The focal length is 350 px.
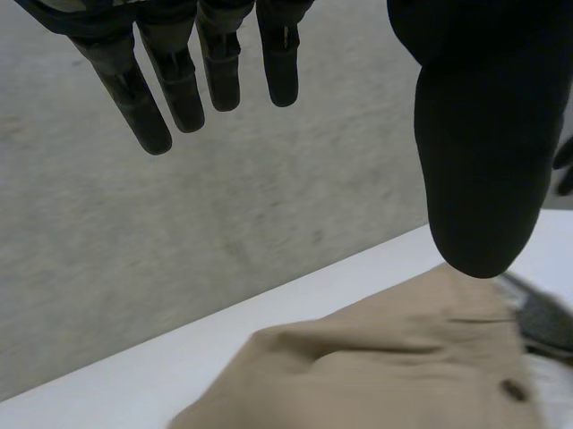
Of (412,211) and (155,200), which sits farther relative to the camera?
(412,211)

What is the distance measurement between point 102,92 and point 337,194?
1.610 ft

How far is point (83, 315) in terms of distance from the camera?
596mm

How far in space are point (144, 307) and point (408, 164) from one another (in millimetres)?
666

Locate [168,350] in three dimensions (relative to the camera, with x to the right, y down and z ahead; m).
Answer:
(-0.205, 0.231, 0.605)

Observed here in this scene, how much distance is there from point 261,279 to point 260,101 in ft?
1.18

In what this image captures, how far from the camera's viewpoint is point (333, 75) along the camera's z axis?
75.8cm

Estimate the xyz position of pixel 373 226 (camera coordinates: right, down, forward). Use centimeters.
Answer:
(20.3, 2.1, 82.8)

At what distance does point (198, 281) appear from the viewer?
671mm

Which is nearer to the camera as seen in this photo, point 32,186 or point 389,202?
point 32,186

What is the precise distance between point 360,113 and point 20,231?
686 mm

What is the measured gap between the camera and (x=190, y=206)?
0.66m

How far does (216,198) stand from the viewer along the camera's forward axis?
2.216ft

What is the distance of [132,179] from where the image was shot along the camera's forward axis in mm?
614

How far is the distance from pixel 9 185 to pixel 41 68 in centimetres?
19.2

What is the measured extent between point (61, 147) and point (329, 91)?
52.0 centimetres

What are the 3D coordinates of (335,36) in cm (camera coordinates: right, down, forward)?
(10.3, -39.2, 75.3)

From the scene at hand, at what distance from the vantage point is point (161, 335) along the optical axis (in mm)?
645

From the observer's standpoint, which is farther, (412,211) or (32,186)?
(412,211)

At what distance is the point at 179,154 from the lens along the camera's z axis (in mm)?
643

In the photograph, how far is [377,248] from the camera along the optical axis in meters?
0.82
